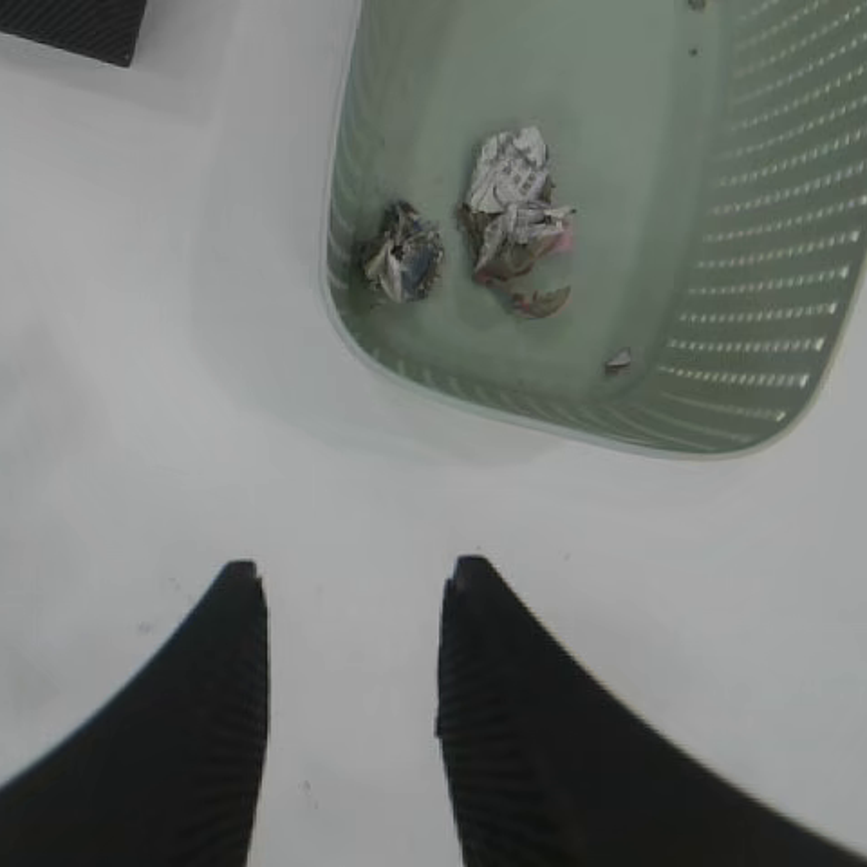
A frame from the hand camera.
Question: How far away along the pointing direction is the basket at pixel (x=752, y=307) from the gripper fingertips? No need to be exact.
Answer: About 18 cm

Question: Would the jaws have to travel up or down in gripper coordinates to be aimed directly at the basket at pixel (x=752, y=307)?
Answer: Down

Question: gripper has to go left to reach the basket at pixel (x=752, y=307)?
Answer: No

